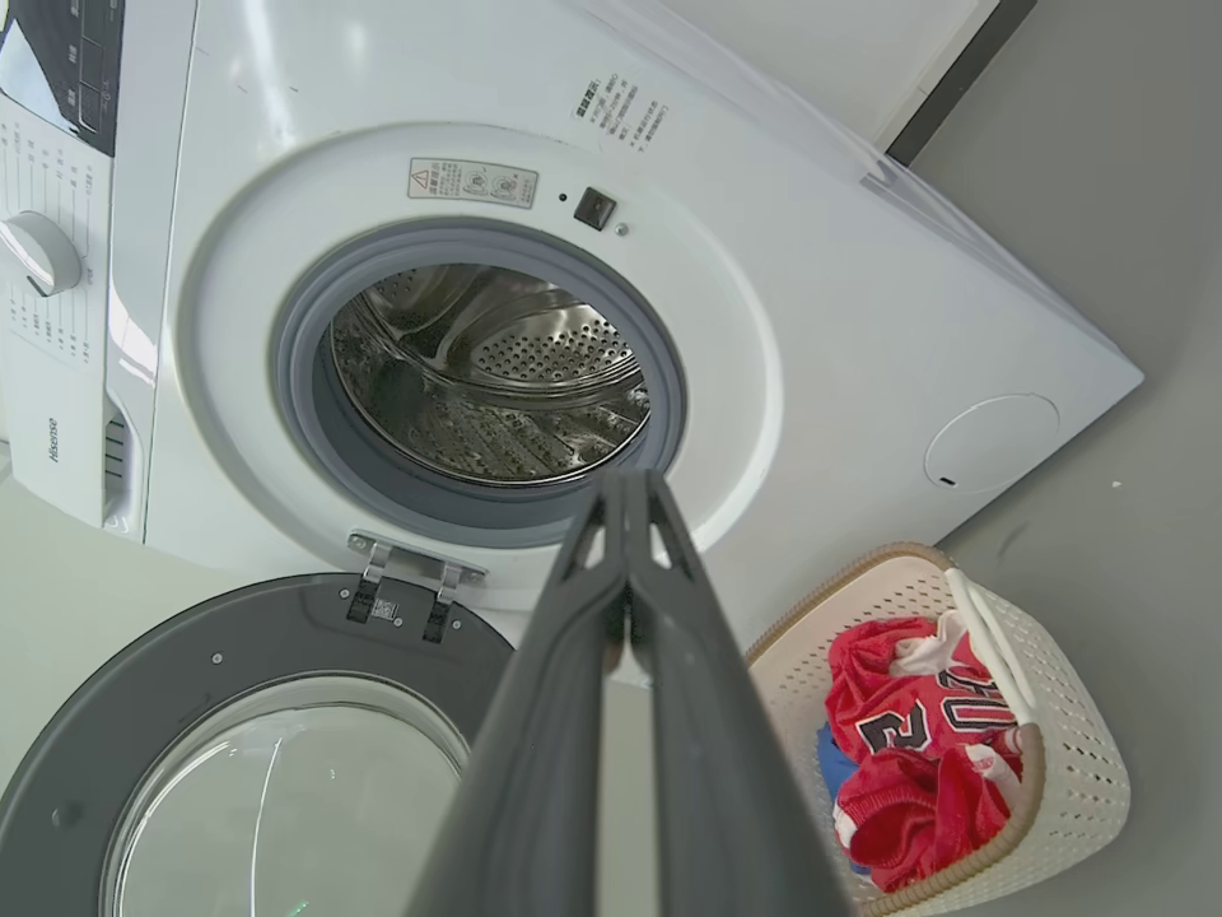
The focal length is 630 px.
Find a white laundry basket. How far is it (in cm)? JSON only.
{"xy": [903, 581], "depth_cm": 55.0}
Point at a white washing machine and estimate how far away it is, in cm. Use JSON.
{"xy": [449, 250], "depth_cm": 43.9}
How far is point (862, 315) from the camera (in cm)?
45.5
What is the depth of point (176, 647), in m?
0.527
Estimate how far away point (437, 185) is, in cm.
40.9
